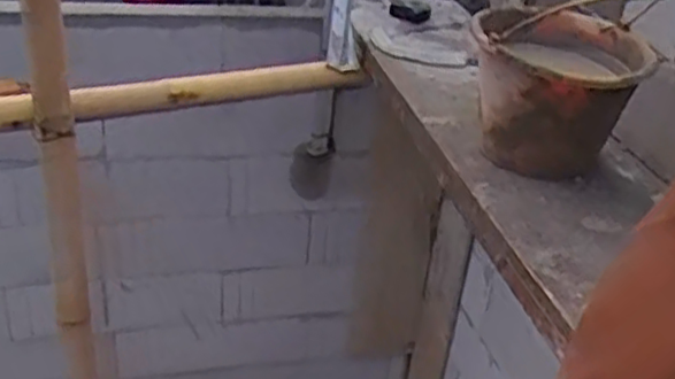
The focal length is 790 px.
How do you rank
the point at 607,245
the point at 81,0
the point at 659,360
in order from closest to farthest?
1. the point at 659,360
2. the point at 607,245
3. the point at 81,0

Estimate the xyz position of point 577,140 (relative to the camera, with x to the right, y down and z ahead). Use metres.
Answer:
(0.366, -0.074, 1.178)

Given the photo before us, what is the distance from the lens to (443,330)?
109.05 inches

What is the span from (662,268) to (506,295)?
6.217 feet

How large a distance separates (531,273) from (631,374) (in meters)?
0.670

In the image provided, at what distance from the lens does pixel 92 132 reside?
209.1cm

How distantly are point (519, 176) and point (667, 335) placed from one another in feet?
2.933

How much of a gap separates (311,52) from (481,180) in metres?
0.957

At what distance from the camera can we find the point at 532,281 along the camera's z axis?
39.18 inches

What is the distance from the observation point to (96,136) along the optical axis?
2102mm

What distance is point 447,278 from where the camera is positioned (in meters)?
2.550

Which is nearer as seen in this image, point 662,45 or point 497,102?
point 497,102

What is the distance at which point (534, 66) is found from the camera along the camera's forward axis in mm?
1079

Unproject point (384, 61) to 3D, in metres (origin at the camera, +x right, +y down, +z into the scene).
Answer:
(0.095, -0.258, 1.578)

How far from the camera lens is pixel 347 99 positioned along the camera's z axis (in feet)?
7.303

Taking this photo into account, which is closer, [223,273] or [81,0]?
[81,0]

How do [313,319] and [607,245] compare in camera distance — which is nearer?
[607,245]

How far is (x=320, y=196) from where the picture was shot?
2.410 meters

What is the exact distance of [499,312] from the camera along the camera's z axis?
2.197 metres

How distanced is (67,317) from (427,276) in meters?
1.394

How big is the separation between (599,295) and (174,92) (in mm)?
1332

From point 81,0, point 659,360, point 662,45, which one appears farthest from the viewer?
point 81,0

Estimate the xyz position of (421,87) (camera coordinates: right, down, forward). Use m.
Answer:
(0.162, -0.196, 1.507)
